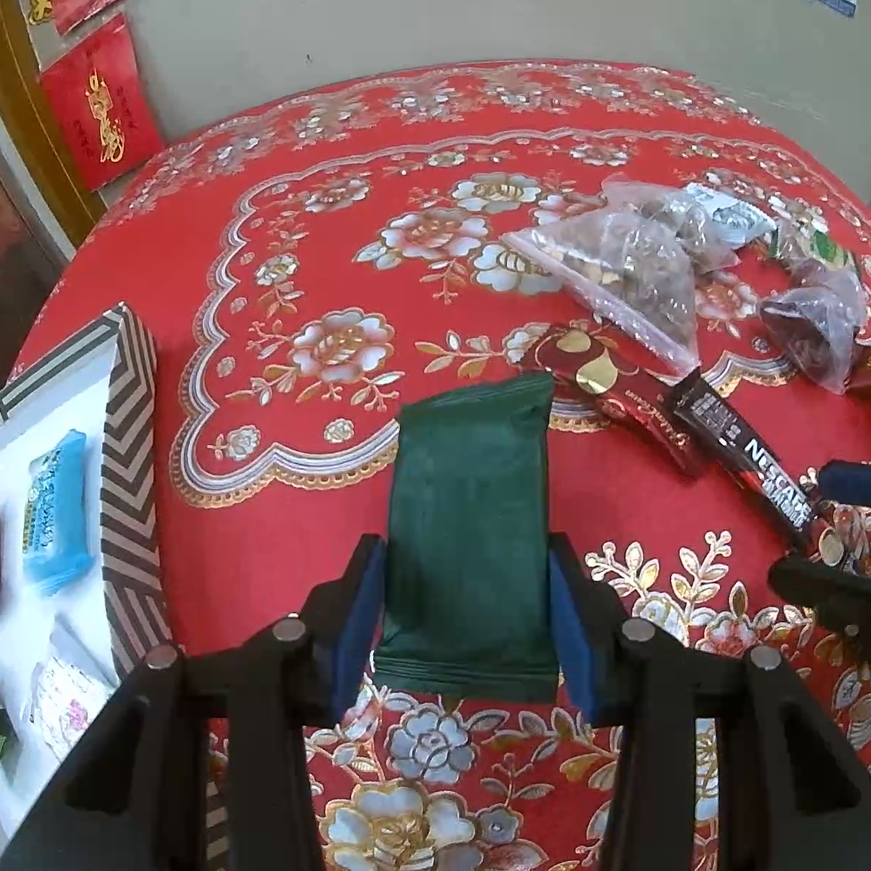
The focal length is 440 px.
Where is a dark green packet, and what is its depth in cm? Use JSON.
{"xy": [465, 603], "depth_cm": 10.9}
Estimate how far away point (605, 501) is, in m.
0.15
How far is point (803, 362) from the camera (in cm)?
16.3
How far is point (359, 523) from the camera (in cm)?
15.0
